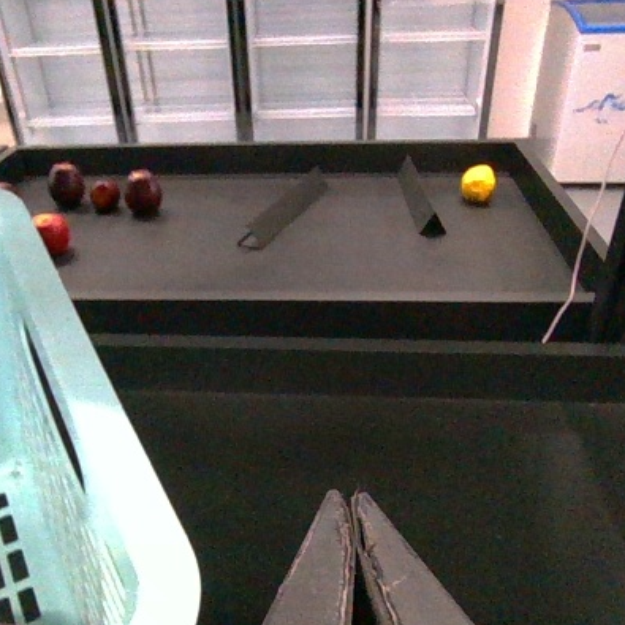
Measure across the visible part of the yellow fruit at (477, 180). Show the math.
Real span ≈ 8.0 cm
Opposite edges: (477, 165), (477, 206)
Span in the image = 206 − 165 = 41 px
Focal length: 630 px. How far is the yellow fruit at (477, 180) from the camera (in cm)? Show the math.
Depth = focal length × real span ÷ span in the image = 630 × 8.0 ÷ 41 = 122.9 cm
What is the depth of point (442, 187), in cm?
133.8
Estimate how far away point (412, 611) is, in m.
0.07
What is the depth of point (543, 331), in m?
0.83
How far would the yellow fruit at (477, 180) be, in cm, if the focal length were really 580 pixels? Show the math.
Depth = focal length × real span ÷ span in the image = 580 × 8.0 ÷ 41 = 113.2 cm
